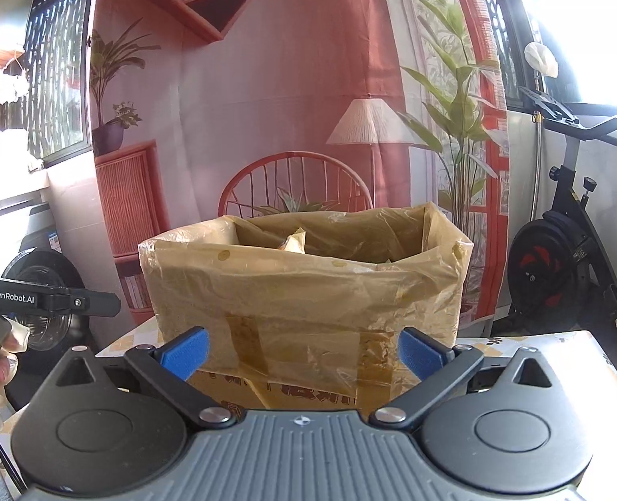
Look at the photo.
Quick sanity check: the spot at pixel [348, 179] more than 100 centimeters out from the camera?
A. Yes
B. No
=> B.
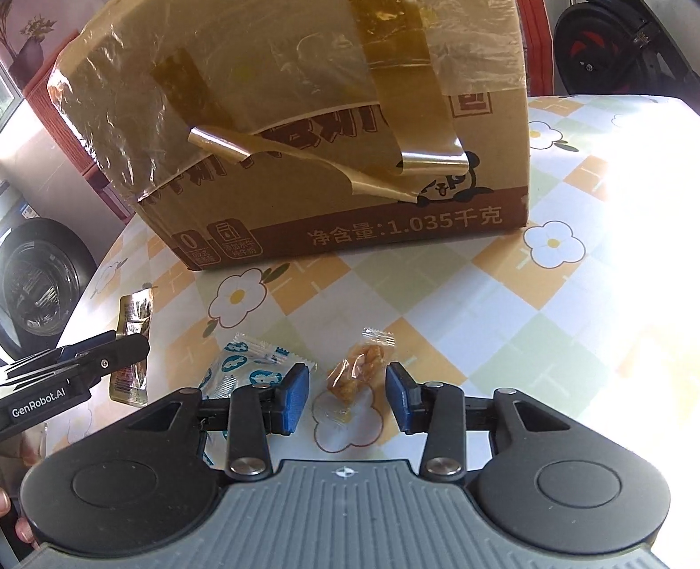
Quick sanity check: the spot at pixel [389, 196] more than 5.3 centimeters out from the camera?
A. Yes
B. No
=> A.
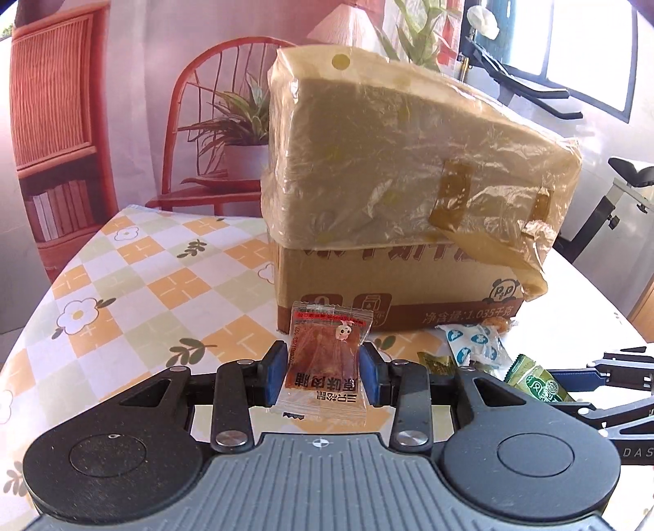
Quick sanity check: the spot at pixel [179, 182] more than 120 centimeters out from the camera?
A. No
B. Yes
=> A.
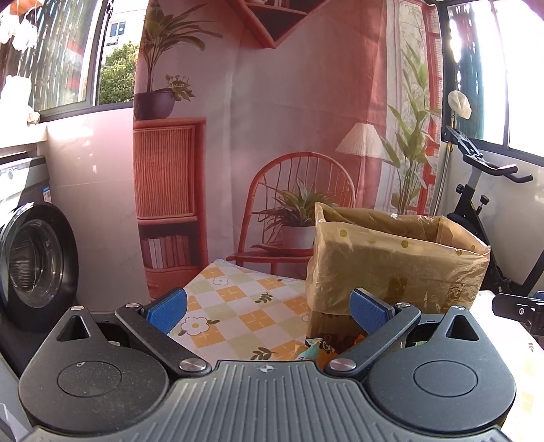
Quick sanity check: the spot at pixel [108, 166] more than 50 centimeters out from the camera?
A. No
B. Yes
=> B.
